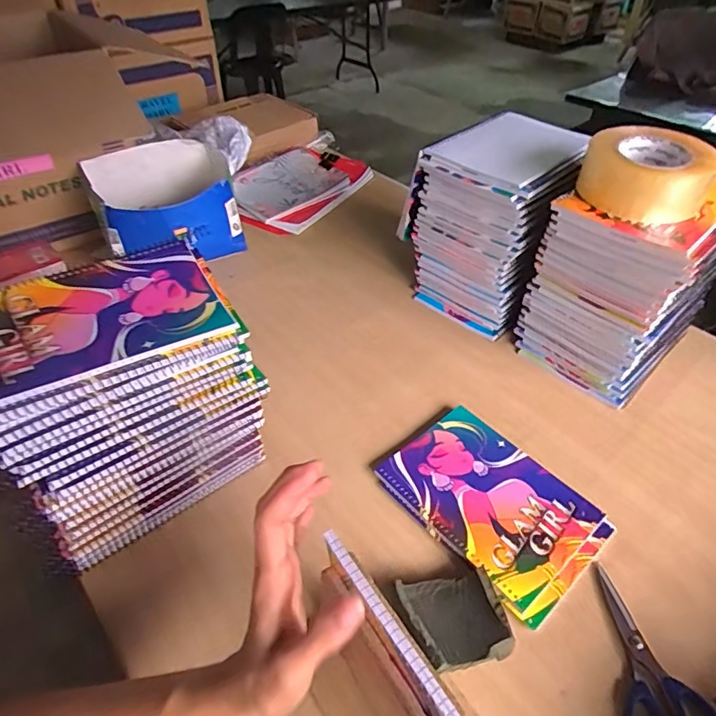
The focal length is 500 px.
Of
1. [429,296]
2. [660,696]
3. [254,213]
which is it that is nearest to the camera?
[660,696]

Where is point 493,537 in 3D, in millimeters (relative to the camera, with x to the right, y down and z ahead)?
(136, 180, 500)

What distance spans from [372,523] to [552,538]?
183 millimetres

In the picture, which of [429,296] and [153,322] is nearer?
[153,322]

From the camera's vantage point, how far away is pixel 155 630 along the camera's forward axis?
1.506ft

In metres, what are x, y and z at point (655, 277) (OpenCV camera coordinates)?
(0.314, -0.084, 0.524)

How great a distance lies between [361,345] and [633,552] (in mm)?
410

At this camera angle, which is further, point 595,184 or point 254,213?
point 254,213

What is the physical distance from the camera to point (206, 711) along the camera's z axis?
0.30 m

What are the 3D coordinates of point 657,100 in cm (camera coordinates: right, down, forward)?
(137.3, -118.2, 228.2)

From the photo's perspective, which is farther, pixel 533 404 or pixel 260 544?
pixel 533 404

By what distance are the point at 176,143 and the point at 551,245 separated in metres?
0.72

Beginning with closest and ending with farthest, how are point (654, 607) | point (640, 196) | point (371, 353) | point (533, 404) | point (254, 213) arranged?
point (654, 607) < point (640, 196) < point (533, 404) < point (371, 353) < point (254, 213)

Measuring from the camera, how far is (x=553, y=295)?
2.129ft

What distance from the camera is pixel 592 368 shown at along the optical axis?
2.147 ft

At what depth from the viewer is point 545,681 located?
418 millimetres

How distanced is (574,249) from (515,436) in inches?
9.16

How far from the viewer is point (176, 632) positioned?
45.6 cm

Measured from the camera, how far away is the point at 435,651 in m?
0.40

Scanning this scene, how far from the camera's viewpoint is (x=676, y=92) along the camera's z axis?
7.369 ft

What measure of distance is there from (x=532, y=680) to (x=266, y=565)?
0.907 feet

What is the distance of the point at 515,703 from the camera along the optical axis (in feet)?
1.33

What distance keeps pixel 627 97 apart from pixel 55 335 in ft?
8.90
